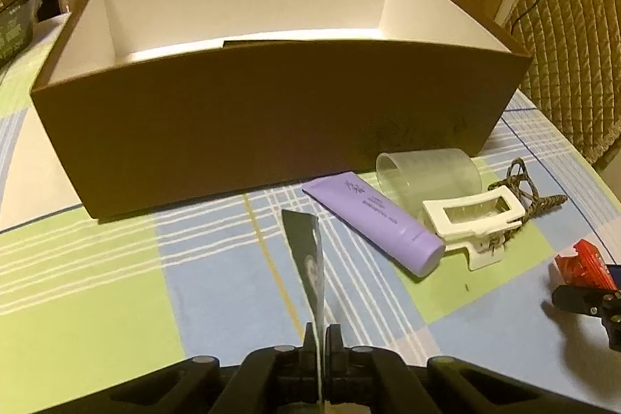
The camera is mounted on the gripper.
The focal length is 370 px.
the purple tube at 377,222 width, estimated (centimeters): 3
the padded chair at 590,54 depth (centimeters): 58
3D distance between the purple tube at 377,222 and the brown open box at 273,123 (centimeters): 9
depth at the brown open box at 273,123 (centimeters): 22
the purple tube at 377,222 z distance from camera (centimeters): 24
